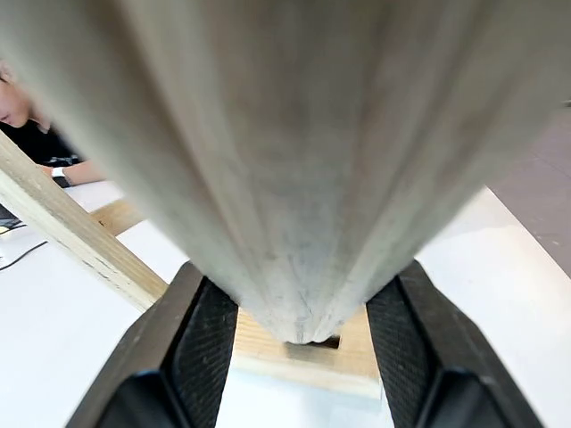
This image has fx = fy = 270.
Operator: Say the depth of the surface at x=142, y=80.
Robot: around 46 millimetres
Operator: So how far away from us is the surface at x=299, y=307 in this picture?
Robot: around 81 millimetres
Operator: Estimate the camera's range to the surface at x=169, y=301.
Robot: around 65 millimetres
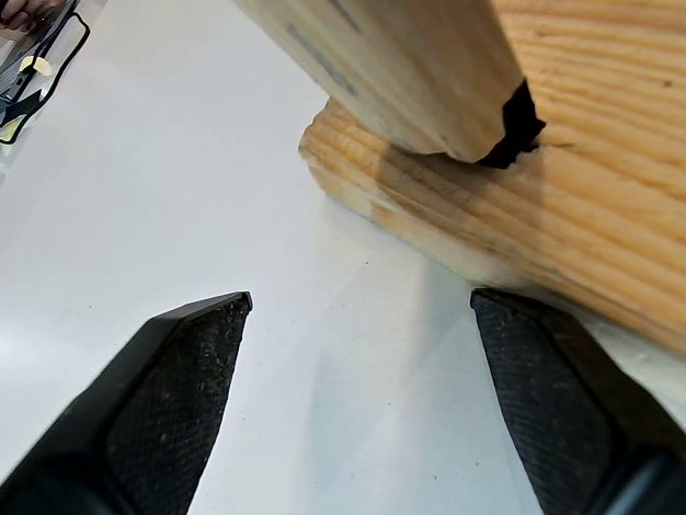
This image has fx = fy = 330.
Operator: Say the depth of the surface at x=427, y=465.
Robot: around 86 millimetres
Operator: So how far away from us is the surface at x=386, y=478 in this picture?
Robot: around 89 millimetres
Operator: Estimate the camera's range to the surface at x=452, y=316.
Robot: around 101 millimetres
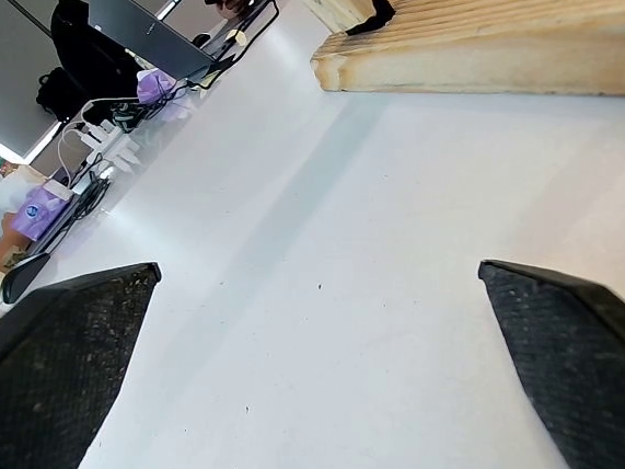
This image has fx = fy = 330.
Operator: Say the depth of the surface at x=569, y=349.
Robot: around 63 millimetres
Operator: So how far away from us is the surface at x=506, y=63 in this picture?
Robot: around 137 millimetres
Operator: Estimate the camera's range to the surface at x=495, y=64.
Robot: around 141 millimetres
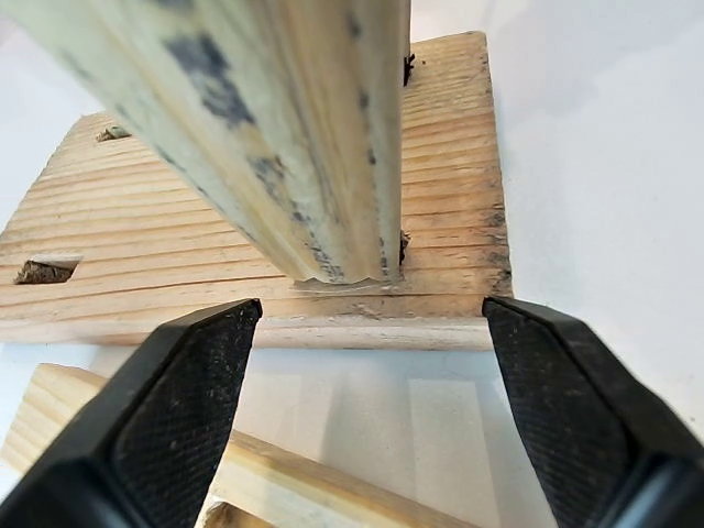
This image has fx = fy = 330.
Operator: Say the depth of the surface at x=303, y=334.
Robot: around 118 millimetres
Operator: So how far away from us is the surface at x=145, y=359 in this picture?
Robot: around 61 millimetres
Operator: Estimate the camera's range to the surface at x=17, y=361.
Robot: around 182 millimetres
